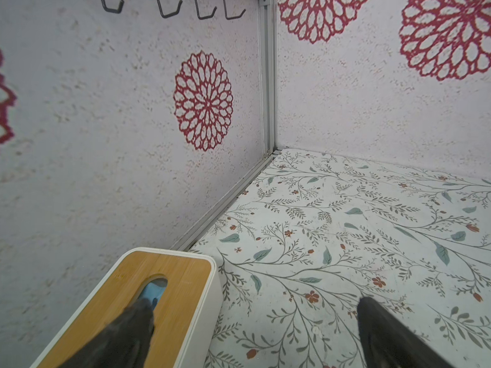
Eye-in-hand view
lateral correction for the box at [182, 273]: left
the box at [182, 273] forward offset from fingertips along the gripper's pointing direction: 11.2 centimetres
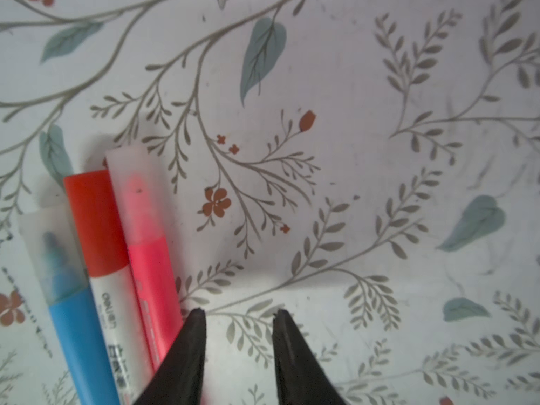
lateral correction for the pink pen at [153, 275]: left
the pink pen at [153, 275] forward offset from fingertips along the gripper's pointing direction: 0.8 centimetres
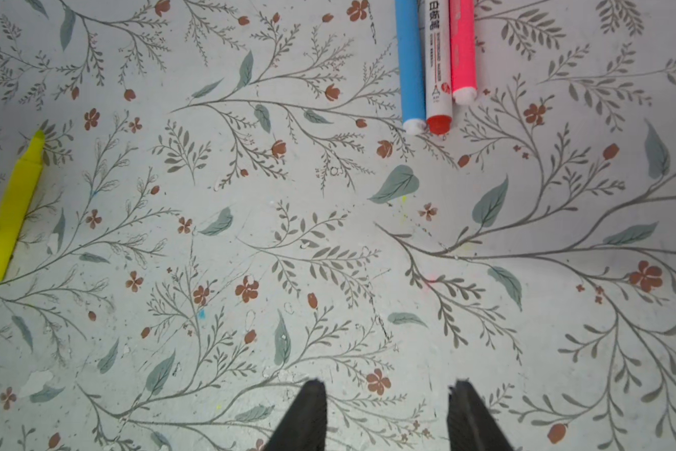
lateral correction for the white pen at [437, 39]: right
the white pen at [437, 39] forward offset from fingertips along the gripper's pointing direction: 17.5 centimetres
